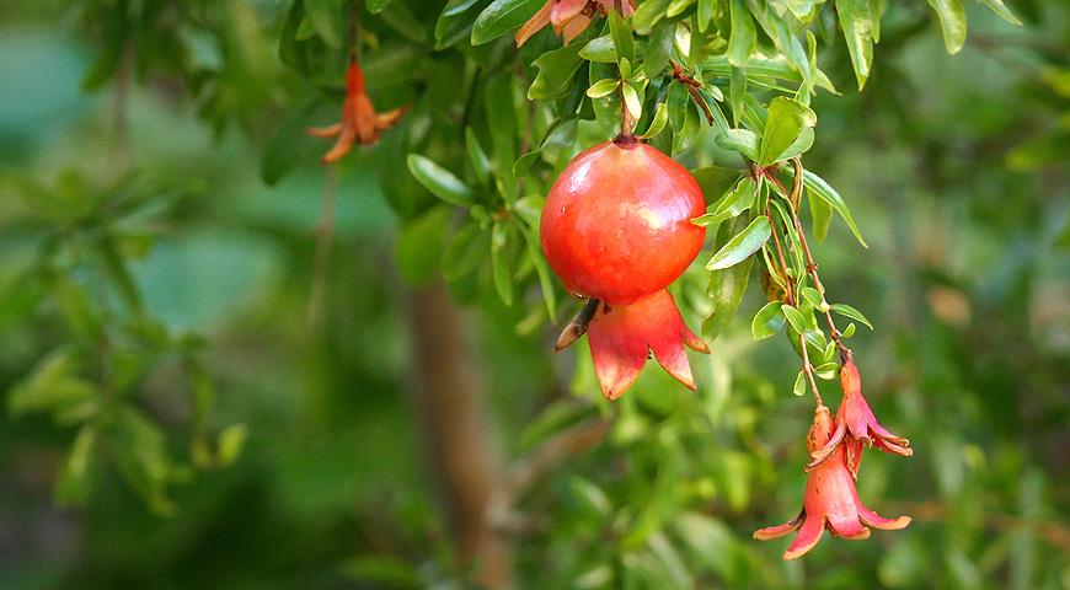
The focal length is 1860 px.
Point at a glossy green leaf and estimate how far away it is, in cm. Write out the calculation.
Pixel: (502, 261)
Edges: (498, 221), (506, 304)
Size in the image = √((506 − 498)² + (304 − 221)²) = 83 px
Real size ≈ 2.8 cm
Depth = focal length × real size ÷ size in the image = 1860 × 2.8 ÷ 83 = 62.7 cm
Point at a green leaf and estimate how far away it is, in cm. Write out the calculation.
Pixel: (501, 124)
Edges: (498, 75), (507, 191)
Size in the image = √((507 − 498)² + (191 − 75)²) = 116 px
Real size ≈ 3.9 cm
Depth = focal length × real size ÷ size in the image = 1860 × 3.9 ÷ 116 = 62.5 cm
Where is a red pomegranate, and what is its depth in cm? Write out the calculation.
Pixel: (627, 253)
Edges: (613, 143), (637, 376)
Size in the image = √((637 − 613)² + (376 − 143)²) = 234 px
Real size ≈ 6.4 cm
Depth = focal length × real size ÷ size in the image = 1860 × 6.4 ÷ 234 = 50.9 cm
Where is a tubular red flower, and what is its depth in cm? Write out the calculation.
Pixel: (829, 499)
Edges: (809, 550), (828, 408)
Size in the image = √((828 − 809)² + (550 − 408)²) = 143 px
Real size ≈ 4.0 cm
Depth = focal length × real size ÷ size in the image = 1860 × 4.0 ÷ 143 = 52.0 cm
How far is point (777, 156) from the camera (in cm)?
52.6
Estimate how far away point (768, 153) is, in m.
0.53
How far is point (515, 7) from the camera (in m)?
0.54
